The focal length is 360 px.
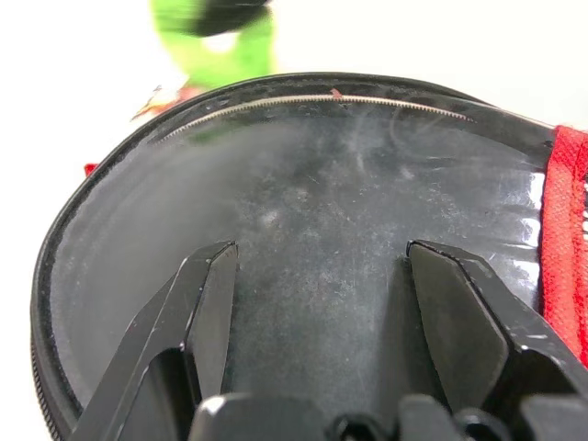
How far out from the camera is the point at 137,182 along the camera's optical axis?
152 mm

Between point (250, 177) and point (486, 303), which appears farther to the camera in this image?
point (250, 177)

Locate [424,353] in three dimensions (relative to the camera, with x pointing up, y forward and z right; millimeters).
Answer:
(-34, 92, 33)

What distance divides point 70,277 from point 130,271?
19 millimetres

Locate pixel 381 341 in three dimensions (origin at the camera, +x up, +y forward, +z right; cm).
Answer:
(-3.2, 9.6, 2.3)

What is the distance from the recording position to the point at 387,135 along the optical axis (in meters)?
0.153

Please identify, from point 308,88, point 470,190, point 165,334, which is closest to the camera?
point 165,334

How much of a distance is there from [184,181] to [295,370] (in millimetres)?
93

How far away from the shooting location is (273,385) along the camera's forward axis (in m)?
0.090

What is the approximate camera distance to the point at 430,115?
156 millimetres

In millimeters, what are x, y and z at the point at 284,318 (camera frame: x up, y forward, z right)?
(-27, 103, -3)

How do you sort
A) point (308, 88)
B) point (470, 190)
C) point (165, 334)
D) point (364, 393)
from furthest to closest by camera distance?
point (308, 88)
point (470, 190)
point (364, 393)
point (165, 334)

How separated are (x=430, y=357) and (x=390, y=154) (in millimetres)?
82

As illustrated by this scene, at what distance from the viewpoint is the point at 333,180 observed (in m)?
0.139

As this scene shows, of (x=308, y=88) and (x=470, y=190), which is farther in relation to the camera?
(x=308, y=88)

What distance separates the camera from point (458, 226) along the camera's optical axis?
0.119 m

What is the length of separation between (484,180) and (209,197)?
10.3cm

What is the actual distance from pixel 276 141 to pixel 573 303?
0.119m

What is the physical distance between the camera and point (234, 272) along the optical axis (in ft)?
0.344

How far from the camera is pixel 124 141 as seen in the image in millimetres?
165

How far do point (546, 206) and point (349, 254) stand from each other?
67 millimetres

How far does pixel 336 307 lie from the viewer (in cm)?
10.4
